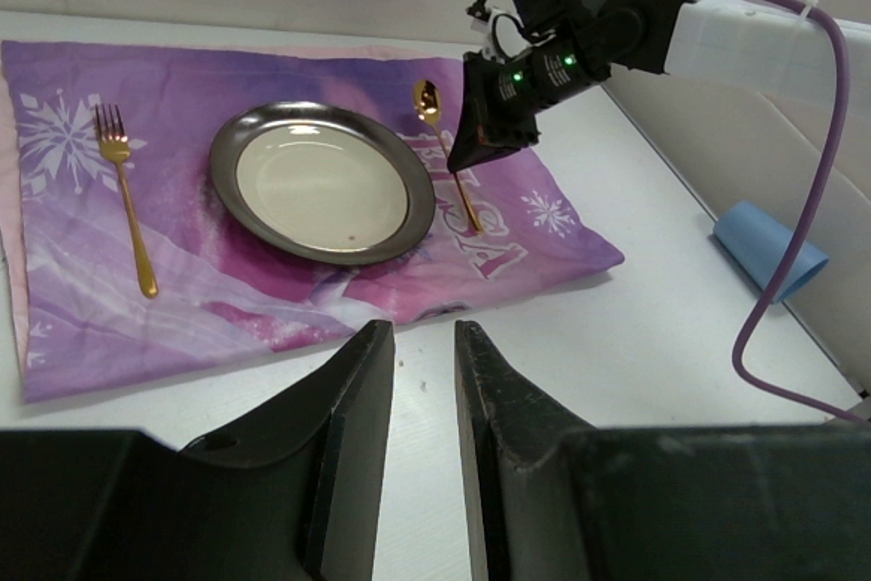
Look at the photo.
How much further along its pointing direction must the tool tip go to reach the level of the purple cloth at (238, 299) (inches)?
7.8 inches

Lateral offset direction of the purple cloth relative to the TCP: left or right?
left

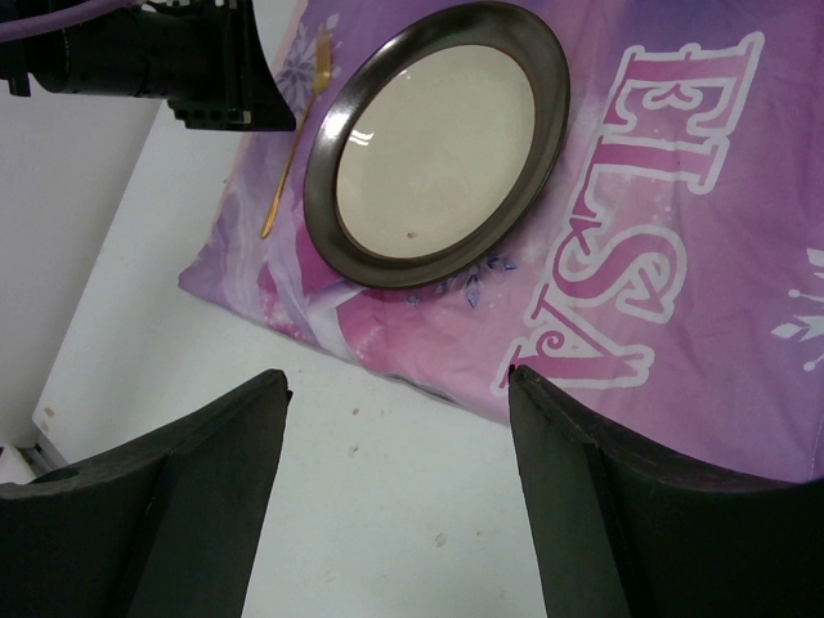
How much further along its pointing direction must the tool tip go to reach the level of the purple cloth at (657, 283) (inches)?
4.0 inches

Lateral offset direction of the purple cloth at (657, 283) relative to the TCP: left or right?
right

